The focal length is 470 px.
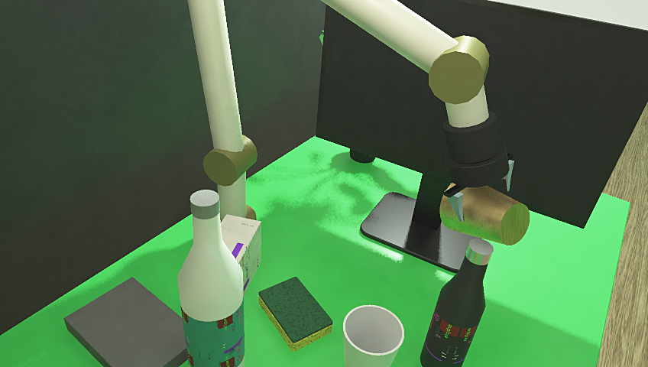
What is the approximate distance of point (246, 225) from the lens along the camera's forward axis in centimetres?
78.8

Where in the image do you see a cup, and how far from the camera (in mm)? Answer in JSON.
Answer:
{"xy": [487, 215], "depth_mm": 660}

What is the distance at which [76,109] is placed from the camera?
80.7 cm

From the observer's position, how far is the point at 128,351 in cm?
65.2

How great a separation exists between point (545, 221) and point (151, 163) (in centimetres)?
85.0

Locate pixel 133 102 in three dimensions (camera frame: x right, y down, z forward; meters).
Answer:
(-0.361, -0.153, 0.899)

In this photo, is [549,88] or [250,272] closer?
[549,88]

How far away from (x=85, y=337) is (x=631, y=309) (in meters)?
2.067

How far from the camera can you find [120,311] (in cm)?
70.5

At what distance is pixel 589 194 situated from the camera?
761 mm

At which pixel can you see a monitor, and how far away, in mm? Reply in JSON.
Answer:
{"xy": [535, 93], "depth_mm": 731}

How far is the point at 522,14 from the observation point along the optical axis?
2.261 feet

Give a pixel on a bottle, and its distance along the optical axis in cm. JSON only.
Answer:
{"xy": [211, 291], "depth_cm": 53.3}

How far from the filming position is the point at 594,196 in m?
0.759

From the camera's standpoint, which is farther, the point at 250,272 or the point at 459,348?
the point at 250,272

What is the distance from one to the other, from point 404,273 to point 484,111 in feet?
1.179

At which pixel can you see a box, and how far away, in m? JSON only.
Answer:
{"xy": [130, 329], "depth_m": 0.681}

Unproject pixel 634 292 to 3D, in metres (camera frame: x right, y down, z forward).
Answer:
(1.327, 0.465, 2.029)

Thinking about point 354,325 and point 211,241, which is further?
point 354,325

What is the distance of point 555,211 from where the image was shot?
31.57 inches

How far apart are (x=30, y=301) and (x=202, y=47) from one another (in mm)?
575
